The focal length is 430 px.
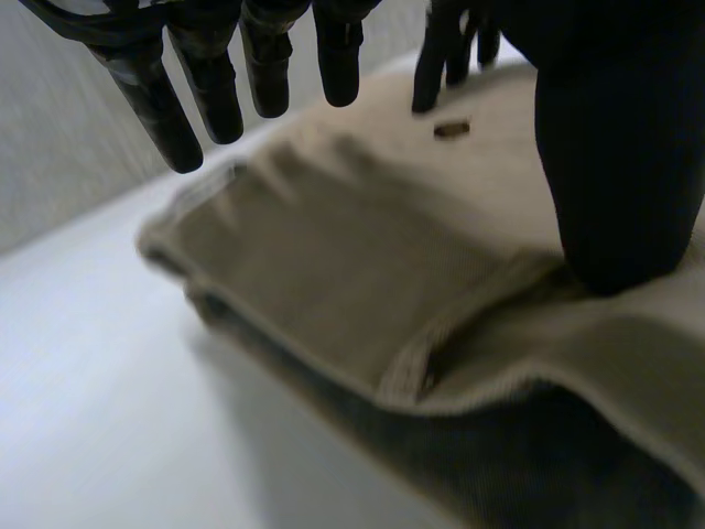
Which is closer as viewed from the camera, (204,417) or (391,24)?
(204,417)

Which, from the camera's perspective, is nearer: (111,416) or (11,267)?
(111,416)

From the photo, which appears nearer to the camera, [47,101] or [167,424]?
[167,424]

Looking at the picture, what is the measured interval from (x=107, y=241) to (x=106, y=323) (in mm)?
154

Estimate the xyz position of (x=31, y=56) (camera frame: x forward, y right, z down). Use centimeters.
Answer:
(51.0, -38.3, -25.2)

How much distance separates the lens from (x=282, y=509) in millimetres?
246

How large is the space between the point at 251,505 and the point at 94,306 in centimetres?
27.6

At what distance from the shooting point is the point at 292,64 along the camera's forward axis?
0.687 metres

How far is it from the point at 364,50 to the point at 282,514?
2.395 feet

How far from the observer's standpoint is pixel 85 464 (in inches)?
11.42

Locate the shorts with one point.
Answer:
(353, 285)

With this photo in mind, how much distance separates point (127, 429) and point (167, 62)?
0.500m

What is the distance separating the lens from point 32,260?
0.517 m

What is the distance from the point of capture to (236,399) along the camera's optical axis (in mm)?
309

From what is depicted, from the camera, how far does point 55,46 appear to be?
520 millimetres

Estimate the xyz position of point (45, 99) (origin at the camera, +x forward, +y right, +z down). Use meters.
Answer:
(0.528, -0.379, -0.208)

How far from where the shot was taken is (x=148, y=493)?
0.877 ft

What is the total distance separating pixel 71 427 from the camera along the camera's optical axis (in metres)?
0.314
